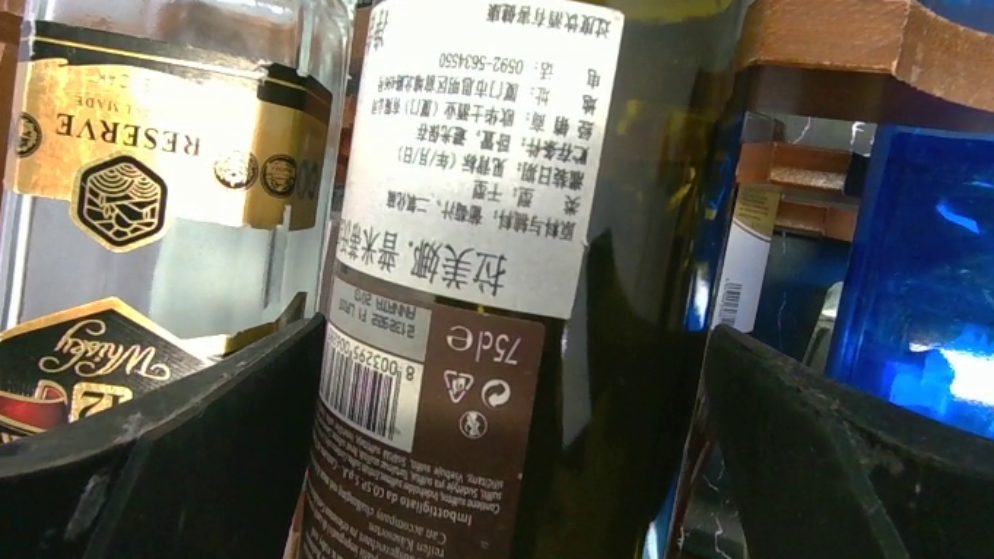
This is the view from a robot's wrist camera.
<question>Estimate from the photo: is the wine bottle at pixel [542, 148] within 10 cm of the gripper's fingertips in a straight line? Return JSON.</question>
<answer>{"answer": true}</answer>
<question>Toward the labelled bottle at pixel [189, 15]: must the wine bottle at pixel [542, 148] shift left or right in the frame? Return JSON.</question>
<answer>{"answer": "left"}</answer>
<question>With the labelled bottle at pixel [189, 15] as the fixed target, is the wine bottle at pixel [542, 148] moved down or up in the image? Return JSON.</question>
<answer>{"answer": "up"}</answer>
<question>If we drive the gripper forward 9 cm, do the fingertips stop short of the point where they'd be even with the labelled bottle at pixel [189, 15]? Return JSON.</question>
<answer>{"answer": false}</answer>
